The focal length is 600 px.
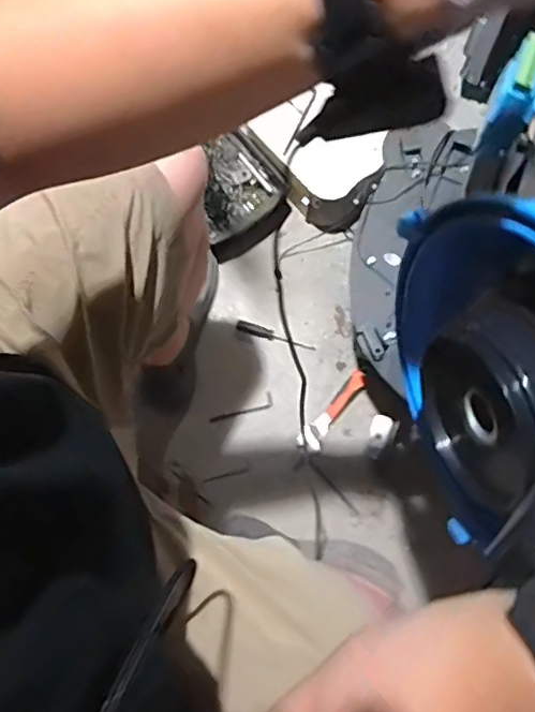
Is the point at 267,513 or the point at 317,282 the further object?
the point at 317,282

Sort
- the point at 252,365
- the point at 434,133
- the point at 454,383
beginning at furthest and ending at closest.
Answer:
1. the point at 252,365
2. the point at 434,133
3. the point at 454,383

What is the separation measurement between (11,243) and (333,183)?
2.066ft

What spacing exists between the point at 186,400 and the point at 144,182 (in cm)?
52.0

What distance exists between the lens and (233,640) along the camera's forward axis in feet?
1.58

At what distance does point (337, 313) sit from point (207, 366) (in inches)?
9.72

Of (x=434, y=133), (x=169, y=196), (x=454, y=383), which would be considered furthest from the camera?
(x=434, y=133)

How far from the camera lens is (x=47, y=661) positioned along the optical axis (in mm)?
255

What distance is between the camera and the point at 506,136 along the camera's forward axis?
55.1 centimetres

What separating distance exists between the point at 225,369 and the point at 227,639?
590 mm

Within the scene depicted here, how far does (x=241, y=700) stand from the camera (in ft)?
1.47

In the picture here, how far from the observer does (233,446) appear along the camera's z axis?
1.00 metres

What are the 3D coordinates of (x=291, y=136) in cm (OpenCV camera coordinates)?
(4.0, -37.3, 101.3)

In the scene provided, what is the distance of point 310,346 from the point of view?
3.449 ft

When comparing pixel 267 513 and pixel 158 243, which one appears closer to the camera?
pixel 158 243

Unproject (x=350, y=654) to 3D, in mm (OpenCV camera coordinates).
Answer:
(54, 194, 397)

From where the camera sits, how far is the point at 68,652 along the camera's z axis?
0.868ft

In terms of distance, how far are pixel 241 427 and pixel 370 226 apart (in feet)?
1.27

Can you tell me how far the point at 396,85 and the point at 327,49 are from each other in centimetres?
5.3

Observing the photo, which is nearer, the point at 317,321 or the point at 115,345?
the point at 115,345

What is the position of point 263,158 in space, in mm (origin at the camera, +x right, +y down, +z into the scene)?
(-8, -358, 1078)

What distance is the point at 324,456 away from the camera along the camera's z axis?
102.1 centimetres

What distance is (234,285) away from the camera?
1076mm
